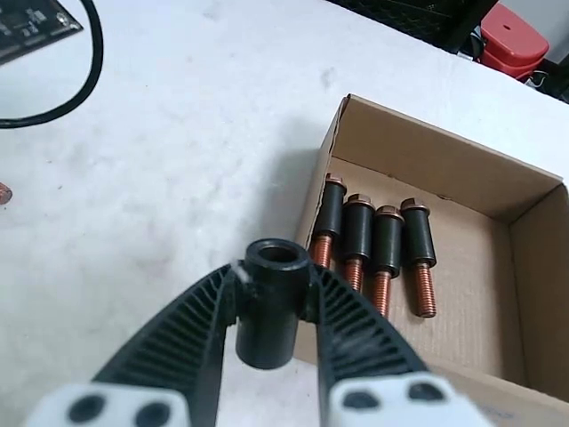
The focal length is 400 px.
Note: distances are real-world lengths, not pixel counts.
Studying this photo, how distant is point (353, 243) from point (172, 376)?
0.155m

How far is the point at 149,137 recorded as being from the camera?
0.249 metres

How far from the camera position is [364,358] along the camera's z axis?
3.40 inches

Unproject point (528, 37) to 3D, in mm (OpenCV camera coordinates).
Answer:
(619, -463, 1056)

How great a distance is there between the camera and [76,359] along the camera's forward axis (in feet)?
0.569

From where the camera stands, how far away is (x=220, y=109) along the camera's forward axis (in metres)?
0.278

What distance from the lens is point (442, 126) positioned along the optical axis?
0.331 meters

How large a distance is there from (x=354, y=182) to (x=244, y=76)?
119 mm

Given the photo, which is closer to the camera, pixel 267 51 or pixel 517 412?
pixel 517 412

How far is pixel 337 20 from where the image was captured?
0.382m

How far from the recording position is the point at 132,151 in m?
0.240

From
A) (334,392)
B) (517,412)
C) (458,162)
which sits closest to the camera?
(334,392)

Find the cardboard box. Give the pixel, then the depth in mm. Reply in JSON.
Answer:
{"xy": [442, 158], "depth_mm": 259}

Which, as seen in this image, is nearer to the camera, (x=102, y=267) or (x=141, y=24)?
(x=102, y=267)

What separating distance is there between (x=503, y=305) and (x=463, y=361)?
0.170ft

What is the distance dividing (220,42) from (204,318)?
0.897 feet

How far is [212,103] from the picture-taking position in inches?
10.98

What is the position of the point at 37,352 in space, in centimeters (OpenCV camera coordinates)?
(-10.9, 5.9, 17.1)
